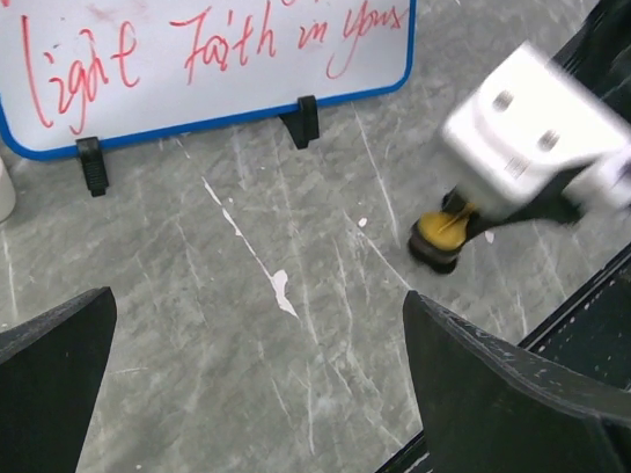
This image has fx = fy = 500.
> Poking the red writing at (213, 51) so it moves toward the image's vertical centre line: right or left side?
Left.
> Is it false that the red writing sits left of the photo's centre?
No.
